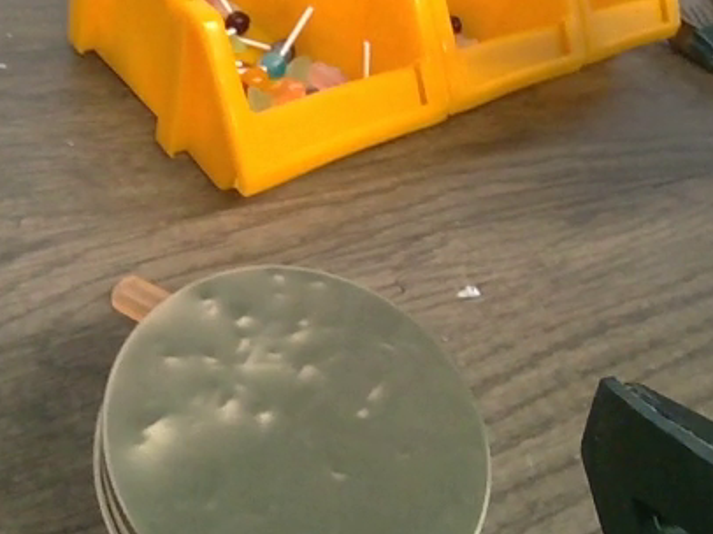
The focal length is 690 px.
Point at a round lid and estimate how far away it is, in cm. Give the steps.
Position in the image: (294, 436)
Edge pixels: (100, 430), (483, 430)
Size in pixels = 483 - 100 = 383 px
True size: about 8.0 cm
Distance = focal length * true size / size in pixels = 690 * 8.0 / 383 = 14.4 cm
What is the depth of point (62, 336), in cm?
22.8
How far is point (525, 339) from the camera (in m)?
0.262
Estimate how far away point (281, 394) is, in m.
0.146
